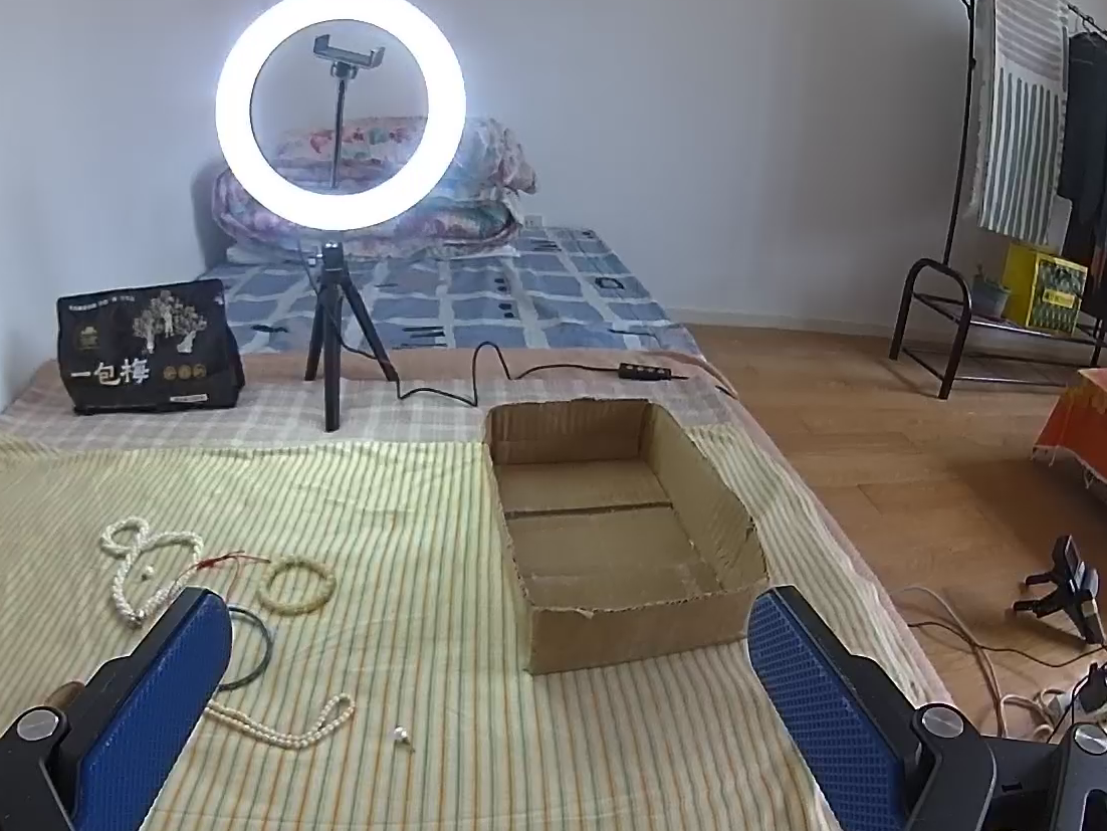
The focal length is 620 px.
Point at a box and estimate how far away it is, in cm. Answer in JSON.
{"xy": [639, 558], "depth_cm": 47.0}
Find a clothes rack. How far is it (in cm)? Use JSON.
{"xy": [951, 358], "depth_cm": 149.2}
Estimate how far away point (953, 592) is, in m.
0.836
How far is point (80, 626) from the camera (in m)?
0.373
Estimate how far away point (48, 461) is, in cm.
55.2
